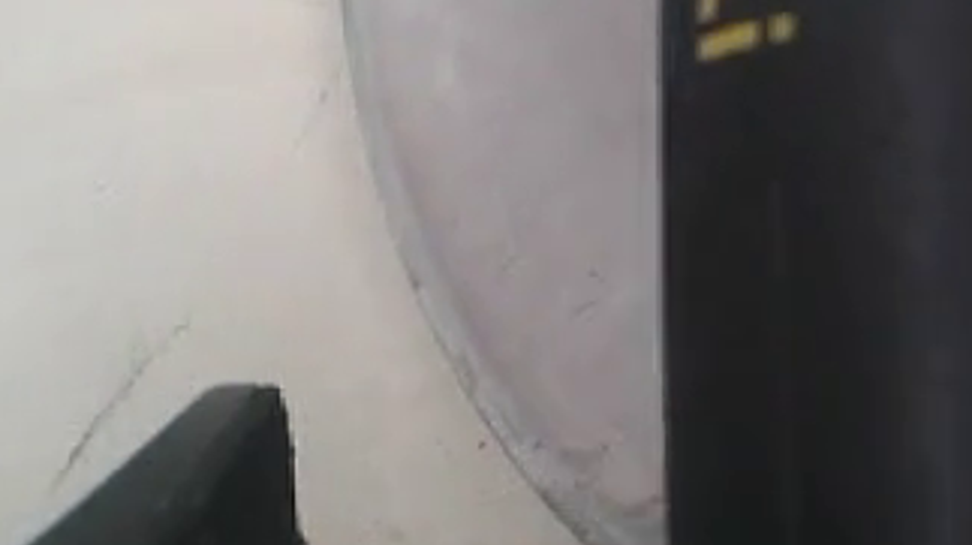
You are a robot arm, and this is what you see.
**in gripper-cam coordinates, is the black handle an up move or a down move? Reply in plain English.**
Shift up, then it points at the black handle.

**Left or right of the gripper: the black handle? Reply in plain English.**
Right.

